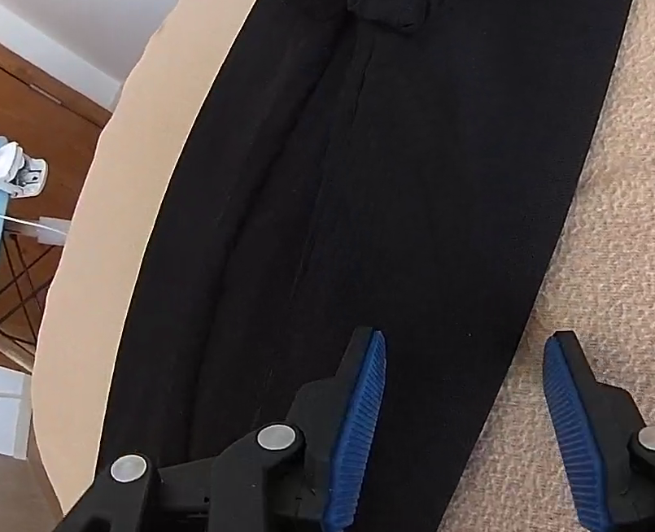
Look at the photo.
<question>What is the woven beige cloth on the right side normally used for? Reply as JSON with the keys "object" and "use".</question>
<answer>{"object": "blanket", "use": "covering a bed or seat and keeping warm"}</answer>
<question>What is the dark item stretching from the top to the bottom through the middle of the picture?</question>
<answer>A black garment</answer>
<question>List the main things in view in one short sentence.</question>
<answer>A black garment, a textured beige cloth, a smooth beige surface, a gripper with blue pads, and part of a room in the background are in view.</answer>
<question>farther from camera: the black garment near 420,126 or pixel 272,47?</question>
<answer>pixel 272,47</answer>
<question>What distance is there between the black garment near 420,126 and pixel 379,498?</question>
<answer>0.112 m</answer>
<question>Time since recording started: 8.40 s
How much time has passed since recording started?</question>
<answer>8.40 s</answer>
